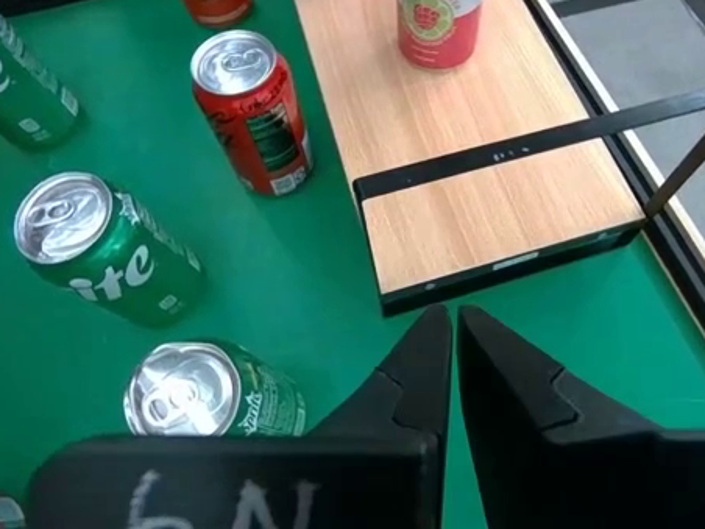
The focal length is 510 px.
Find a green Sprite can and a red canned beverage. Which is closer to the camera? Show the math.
Green Sprite can: pixel (92, 241), depth ≈ 27.1 cm
Red canned beverage: pixel (245, 89), depth ≈ 31.5 cm
Depths: 27.1 < 31.5
Closer to the camera: green Sprite can
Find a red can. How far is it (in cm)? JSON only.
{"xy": [209, 0], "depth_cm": 46.5}
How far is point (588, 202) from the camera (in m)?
0.362
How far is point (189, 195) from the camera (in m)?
0.420
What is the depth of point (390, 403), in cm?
6.5
